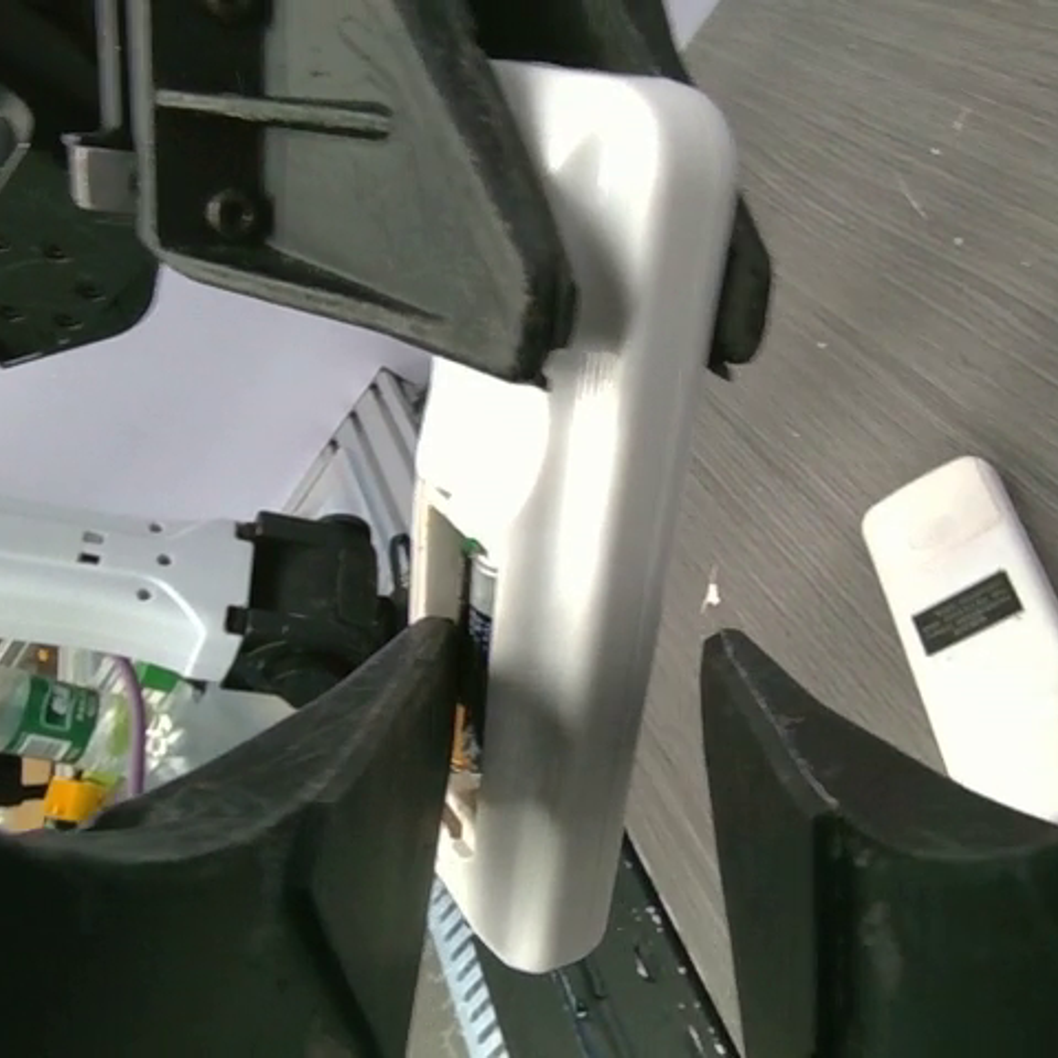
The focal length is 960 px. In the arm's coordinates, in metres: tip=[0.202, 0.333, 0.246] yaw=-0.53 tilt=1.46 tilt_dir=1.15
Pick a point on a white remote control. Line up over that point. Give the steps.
White remote control: at (1034, 750)
Spot straight below the gripper: (576, 640)
Error right in the image ≈ -0.004 m
Error up in the image ≈ 0.035 m, after correcting for the viewing angle (in raw pixels, the point is below the landing spot)
Image right, in the arm's axes = (cos(yaw), sin(yaw)) = (cos(-0.53), sin(-0.53)) = (0.863, -0.506)
Image up, in the arm's axes = (-sin(yaw), cos(yaw)) = (0.506, 0.863)
Move = error right × image right + error up × image up = -0.004 × (0.863, -0.506) + 0.035 × (0.506, 0.863) = (0.014, 0.032) m
Goal = tip + move = (0.202, 0.333) + (0.014, 0.032) = (0.216, 0.365) m
Distance to move = √(0.014² + 0.032²) = 0.035 m
Lined up already (within 0.02 m)? 0.035 ≥ 0.02, so no
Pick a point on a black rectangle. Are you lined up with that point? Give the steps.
Black rectangle: at (984, 605)
Spot straight below the gripper: (576, 640)
Error right in the image ≈ -0.009 m, after correcting for the viewing angle (in raw pixels, the point is right of the landing spot)
Error up in the image ≈ 0.087 m
Image right, in the arm's axes = (cos(yaw), sin(yaw)) = (cos(-0.53), sin(-0.53)) = (0.863, -0.506)
Image up, in the arm's axes = (-sin(yaw), cos(yaw)) = (0.506, 0.863)
Move = error right × image right + error up × image up = -0.009 × (0.863, -0.506) + 0.087 × (0.506, 0.863) = (0.036, 0.080) m
Goal = tip + move = (0.202, 0.333) + (0.036, 0.080) = (0.238, 0.413) m
Distance to move = √(0.036² + 0.080²) = 0.088 m
Lined up (within 0.02 m)? 0.088 ≥ 0.02, so no
